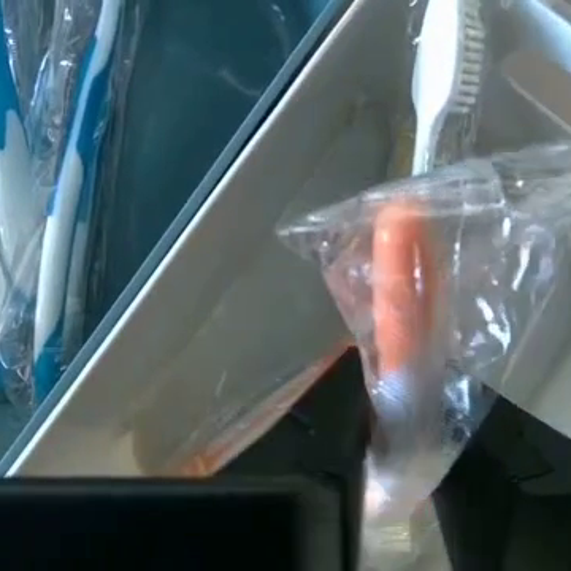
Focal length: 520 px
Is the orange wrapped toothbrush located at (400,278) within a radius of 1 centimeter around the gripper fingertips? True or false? False.
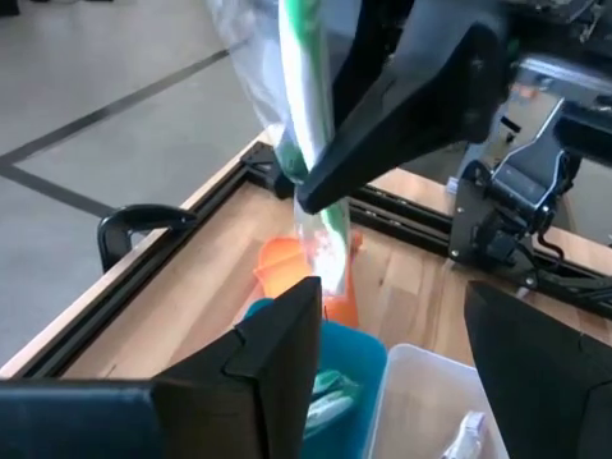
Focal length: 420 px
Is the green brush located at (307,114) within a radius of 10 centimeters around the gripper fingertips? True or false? True.
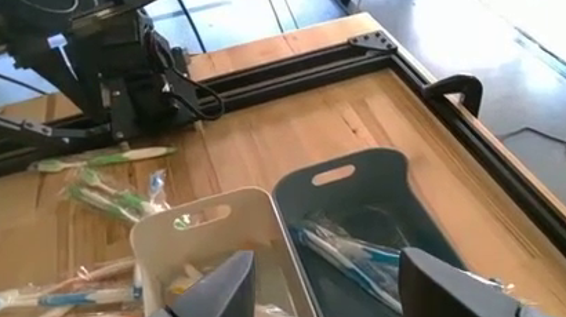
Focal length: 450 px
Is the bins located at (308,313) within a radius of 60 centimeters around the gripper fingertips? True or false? True.
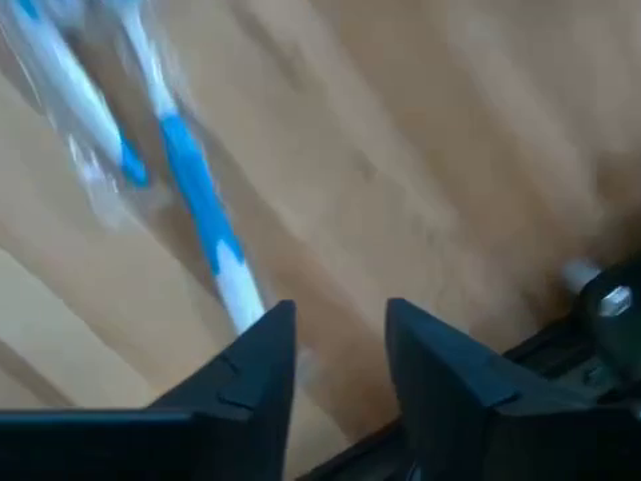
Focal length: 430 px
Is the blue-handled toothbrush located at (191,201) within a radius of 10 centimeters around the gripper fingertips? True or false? True.
